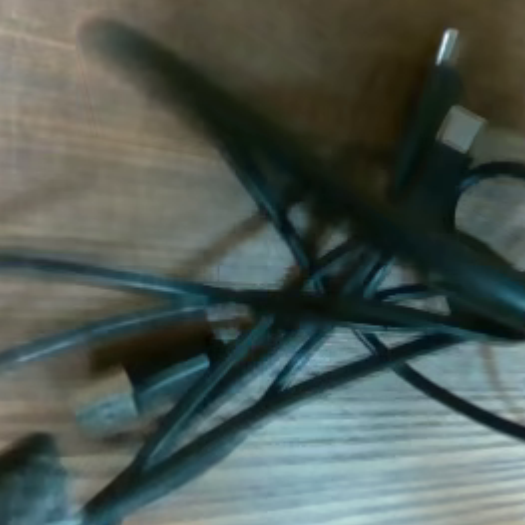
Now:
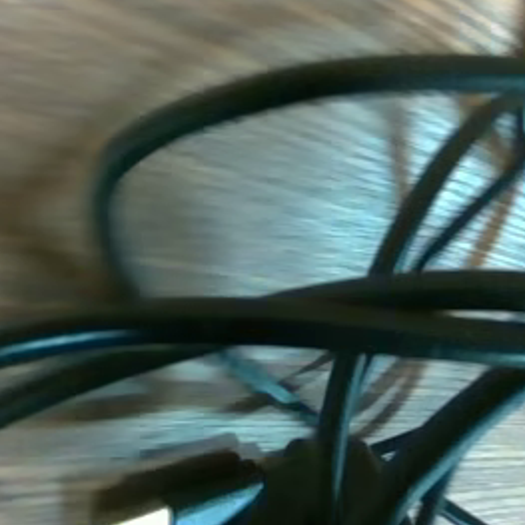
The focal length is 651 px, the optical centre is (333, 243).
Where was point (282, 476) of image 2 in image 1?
on the gripper
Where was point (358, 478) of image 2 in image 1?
on the gripper
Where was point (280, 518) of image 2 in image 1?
on the gripper
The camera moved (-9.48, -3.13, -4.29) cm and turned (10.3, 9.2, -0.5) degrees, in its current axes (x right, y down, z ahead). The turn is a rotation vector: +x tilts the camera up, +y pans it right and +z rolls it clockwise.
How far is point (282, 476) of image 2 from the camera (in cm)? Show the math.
Match in image 1: it moves with the camera, so can't triangulate
Depth ≈ 7.9 cm
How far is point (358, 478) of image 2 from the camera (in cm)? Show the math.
Match in image 1: it moves with the camera, so can't triangulate
Depth ≈ 7.8 cm
